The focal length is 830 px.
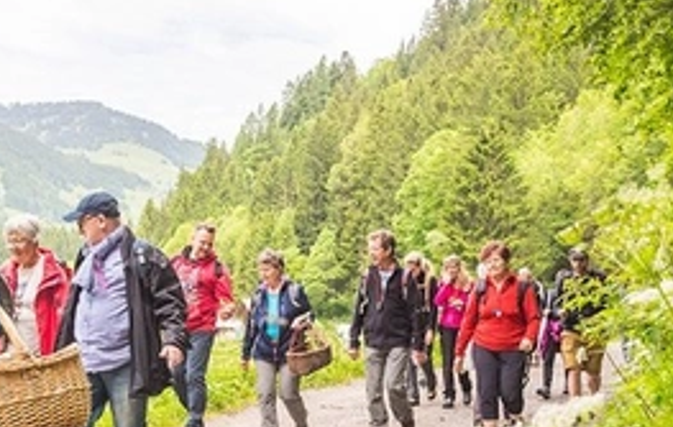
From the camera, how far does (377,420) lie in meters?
9.03

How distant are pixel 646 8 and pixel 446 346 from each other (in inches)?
238

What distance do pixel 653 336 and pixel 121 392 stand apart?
3632 millimetres

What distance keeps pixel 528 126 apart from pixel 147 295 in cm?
6475

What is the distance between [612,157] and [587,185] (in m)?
2.34

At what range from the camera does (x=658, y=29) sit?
8.27m

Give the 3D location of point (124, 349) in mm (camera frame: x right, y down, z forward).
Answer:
(-1619, 1033, 6133)

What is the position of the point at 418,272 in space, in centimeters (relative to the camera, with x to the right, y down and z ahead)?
(117, 91, 1281)

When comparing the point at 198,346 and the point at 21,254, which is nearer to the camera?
the point at 21,254

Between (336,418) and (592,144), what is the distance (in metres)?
45.9

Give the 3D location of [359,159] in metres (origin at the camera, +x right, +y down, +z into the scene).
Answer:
(1.77, -4.71, 78.95)

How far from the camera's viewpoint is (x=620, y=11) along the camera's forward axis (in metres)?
8.59

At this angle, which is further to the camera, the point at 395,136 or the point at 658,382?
the point at 395,136

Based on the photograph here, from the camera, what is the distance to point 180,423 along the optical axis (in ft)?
36.8

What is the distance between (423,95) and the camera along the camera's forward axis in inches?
3313

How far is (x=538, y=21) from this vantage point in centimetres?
1067

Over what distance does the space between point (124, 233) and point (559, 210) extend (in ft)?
170

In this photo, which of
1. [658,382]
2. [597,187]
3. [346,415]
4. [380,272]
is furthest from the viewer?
[597,187]

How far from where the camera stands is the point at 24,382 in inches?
125

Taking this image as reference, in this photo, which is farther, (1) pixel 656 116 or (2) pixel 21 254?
(1) pixel 656 116

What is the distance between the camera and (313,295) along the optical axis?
2868 inches

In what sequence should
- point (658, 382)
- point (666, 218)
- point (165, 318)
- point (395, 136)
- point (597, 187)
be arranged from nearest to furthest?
point (666, 218) < point (658, 382) < point (165, 318) < point (597, 187) < point (395, 136)

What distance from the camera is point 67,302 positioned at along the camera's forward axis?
639 centimetres
